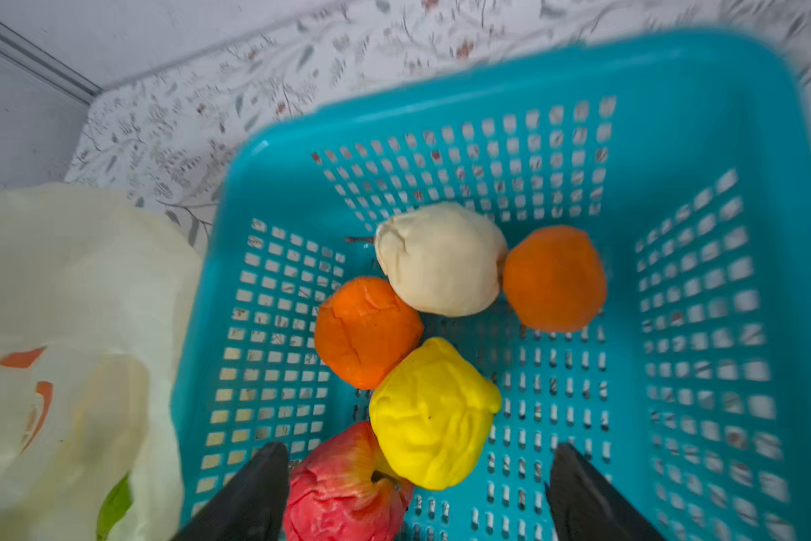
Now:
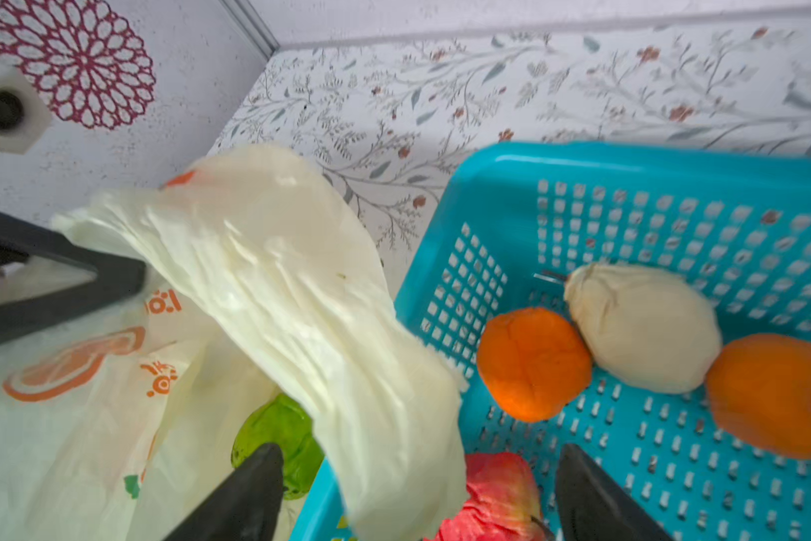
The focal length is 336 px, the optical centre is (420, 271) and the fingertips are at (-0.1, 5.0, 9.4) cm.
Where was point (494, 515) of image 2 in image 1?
[330, 490]
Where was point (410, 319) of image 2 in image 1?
[207, 335]
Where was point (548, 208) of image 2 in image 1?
[338, 177]
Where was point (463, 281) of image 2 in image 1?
[277, 275]
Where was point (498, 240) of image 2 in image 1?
[314, 223]
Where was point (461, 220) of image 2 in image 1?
[248, 218]
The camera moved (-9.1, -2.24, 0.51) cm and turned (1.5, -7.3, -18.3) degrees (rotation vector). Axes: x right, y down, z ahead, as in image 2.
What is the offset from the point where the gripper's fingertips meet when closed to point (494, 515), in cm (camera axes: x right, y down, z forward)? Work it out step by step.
Match in image 1: (330, 490)
Lens distortion: small
With the camera's turn undone = (330, 490) rotated by (-1.5, 7.3, 18.3) degrees = (309, 462)
Parallax in x = 309 - 494 = -185 px
Pixels from centre = 309 - 420 = -111 px
Depth = (focal length × move right - pixels from centre × move ahead) / parallax = (336 × (-9.1) - (-111) × 0.51) / (-185) = (-3057.6 - (-56.61)) / (-185) = -3000.99 / (-185) = 16.2 cm
Right of the camera ≈ 3.6 cm
Down from the camera ≈ 11.0 cm
From the fingertips = (right, down, depth) - fingertips = (3.6, 11.0, 16.2) - (-0.1, 5.0, 9.4) = (3.7, 6.0, 6.8) cm
Would the fingertips close on that exact spot? no
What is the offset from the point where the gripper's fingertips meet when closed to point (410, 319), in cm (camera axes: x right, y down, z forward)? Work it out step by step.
Match in image 1: (207, 335)
Lens distortion: small
With the camera's turn undone = (207, 335) rotated by (-1.5, 7.3, 18.3) degrees = (252, 280)
Parallax in x = 252 - 410 = -158 px
Pixels from centre = 252 - 420 = -168 px
Depth = (focal length × move right - pixels from centre × move ahead) / parallax = (336 × (-9.1) - (-168) × 0.51) / (-158) = (-3057.6 - (-85.68)) / (-158) = -2971.92 / (-158) = 18.8 cm
Right of the camera ≈ -0.5 cm
Down from the camera ≈ 2.5 cm
From the fingertips = (right, down, depth) - fingertips = (-0.5, 2.5, 18.8) - (-0.1, 5.0, 9.4) = (-0.4, -2.5, 9.4) cm
Would the fingertips close on that exact spot? no
